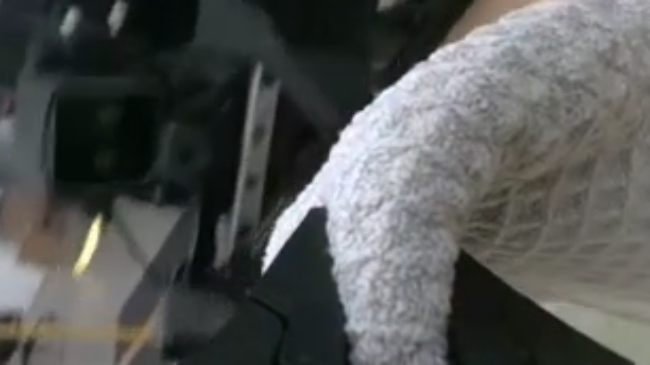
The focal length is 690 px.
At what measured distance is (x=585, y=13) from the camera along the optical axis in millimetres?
101

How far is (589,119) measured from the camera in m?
0.099

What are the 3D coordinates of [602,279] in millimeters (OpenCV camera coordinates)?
(49, 17, 125)

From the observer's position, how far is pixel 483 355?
65 millimetres

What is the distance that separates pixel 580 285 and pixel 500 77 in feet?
0.171

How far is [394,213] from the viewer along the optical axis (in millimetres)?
78

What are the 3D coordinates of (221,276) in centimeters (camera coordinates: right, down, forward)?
(-4.1, 3.7, 27.4)

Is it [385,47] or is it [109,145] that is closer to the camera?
[109,145]

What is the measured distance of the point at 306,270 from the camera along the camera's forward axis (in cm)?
8.2

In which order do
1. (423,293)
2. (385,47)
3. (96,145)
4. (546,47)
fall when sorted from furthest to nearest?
(385,47) > (96,145) > (546,47) > (423,293)

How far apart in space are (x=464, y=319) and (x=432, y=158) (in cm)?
1.9

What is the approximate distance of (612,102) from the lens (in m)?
0.100

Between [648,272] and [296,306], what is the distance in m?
0.080

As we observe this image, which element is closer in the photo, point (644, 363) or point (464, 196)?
point (464, 196)

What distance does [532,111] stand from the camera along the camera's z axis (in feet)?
0.300

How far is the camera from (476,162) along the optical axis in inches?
3.33

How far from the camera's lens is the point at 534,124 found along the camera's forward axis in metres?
0.092

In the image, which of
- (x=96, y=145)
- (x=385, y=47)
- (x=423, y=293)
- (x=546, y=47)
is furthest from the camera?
(x=385, y=47)

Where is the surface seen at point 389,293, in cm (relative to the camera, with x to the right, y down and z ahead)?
(0.7, 1.2, 7.3)

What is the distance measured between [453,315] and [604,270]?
6.1 centimetres

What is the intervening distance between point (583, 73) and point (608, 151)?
1.8 centimetres

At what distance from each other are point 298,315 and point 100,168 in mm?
204
